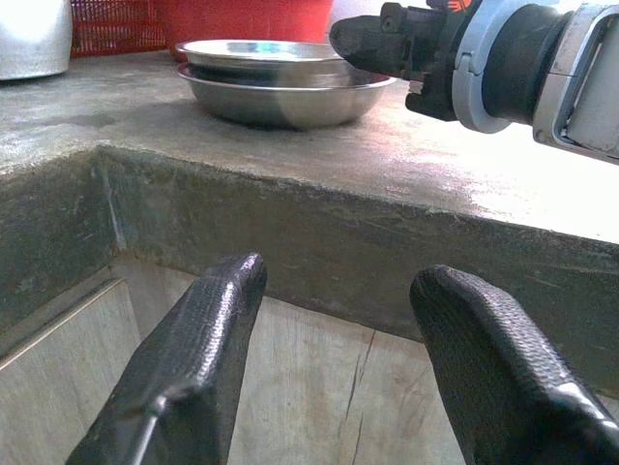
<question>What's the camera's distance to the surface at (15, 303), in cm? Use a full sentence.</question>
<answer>The camera is separated from the surface at (15, 303) by 20.2 cm.</answer>
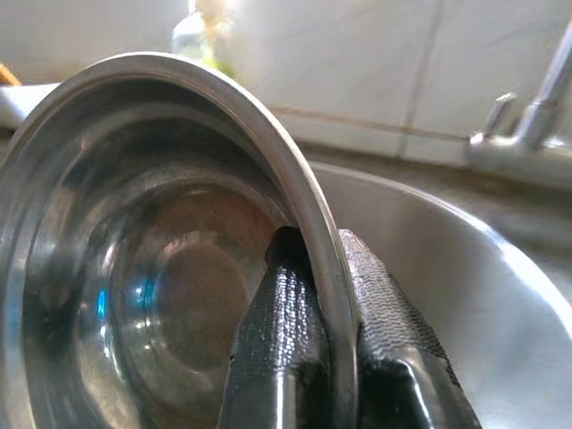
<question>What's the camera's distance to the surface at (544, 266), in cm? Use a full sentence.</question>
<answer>The camera is separated from the surface at (544, 266) by 28.8 cm.</answer>
